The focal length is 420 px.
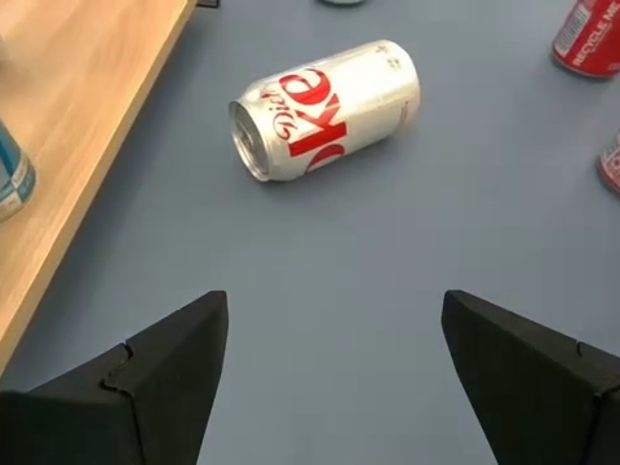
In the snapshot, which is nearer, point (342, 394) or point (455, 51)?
point (342, 394)

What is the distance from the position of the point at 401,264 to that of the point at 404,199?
0.168 ft

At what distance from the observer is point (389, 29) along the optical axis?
15.92 inches

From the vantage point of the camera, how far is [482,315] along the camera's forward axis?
0.088 meters

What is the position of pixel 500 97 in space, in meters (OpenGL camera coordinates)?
(0.161, 0.114, -0.357)

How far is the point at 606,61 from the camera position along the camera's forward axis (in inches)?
14.18

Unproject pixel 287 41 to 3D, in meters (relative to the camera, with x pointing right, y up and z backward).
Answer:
(-0.021, 0.173, -0.380)

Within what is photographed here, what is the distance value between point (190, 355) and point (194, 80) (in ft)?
1.020

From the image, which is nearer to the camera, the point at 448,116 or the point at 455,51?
the point at 448,116

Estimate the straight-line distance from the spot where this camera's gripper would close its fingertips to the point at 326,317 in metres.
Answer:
0.127

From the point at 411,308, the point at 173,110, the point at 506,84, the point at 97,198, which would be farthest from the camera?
the point at 506,84

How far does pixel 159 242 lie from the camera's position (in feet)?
0.827

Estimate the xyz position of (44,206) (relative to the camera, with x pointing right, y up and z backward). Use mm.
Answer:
(-134, 13, -205)

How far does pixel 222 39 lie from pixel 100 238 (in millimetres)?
224

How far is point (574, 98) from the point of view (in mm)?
364

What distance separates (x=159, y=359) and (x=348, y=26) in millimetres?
403

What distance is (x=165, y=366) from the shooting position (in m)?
0.067

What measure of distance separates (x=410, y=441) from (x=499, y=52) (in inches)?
14.05

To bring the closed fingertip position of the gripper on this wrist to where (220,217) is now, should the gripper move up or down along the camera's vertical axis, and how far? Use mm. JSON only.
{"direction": "up", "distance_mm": 30}

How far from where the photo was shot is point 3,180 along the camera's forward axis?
7.29 inches

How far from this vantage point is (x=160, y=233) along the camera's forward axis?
256 mm

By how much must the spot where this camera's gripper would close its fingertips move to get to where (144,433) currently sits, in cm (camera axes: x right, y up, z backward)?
(-3.1, -1.0, 4.9)

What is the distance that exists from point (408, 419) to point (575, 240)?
16.7cm

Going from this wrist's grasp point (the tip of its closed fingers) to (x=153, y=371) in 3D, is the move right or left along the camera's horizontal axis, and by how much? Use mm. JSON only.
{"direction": "left", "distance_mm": 31}

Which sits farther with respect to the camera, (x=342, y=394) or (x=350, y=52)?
(x=350, y=52)

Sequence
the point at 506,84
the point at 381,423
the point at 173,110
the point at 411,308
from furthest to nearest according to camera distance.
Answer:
the point at 506,84, the point at 173,110, the point at 411,308, the point at 381,423

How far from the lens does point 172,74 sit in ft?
1.128
